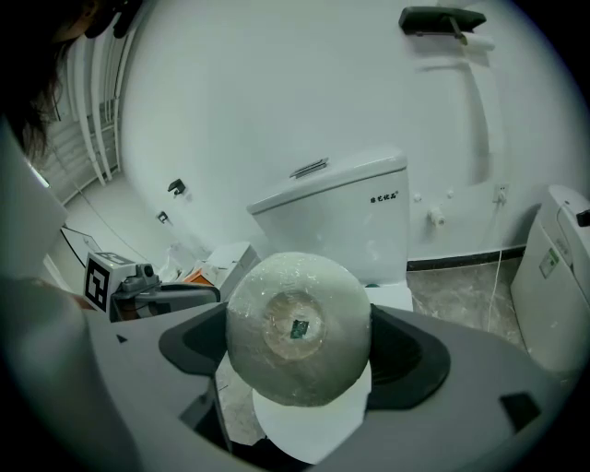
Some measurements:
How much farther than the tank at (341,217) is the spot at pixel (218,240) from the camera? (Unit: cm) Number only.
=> 107.6
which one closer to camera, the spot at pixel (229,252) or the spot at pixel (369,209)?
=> spot at pixel (369,209)
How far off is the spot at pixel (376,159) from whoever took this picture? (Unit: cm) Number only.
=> 18.7
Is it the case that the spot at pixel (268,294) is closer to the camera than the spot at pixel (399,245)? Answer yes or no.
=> yes
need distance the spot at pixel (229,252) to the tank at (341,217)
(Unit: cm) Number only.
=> 68.3
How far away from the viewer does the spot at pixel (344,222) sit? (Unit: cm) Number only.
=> 27.2
